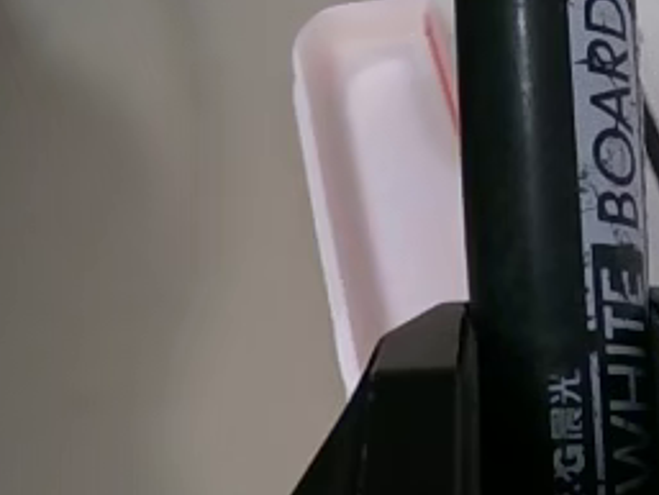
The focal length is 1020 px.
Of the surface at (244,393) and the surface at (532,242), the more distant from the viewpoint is the surface at (244,393).
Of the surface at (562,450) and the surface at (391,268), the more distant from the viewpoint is the surface at (391,268).
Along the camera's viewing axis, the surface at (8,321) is 25.0 centimetres out.
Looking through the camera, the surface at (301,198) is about 25.3 centimetres away.
